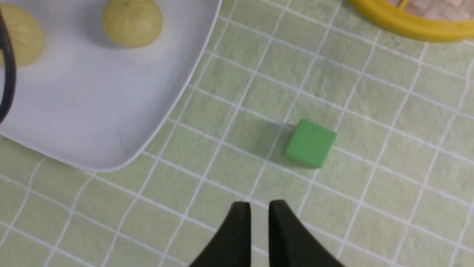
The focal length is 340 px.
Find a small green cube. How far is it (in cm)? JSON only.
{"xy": [310, 144], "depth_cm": 29.1}
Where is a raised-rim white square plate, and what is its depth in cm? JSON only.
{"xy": [99, 90], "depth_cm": 33.4}
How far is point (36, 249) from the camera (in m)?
0.314
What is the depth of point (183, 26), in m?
0.342
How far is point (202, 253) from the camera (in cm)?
8.3
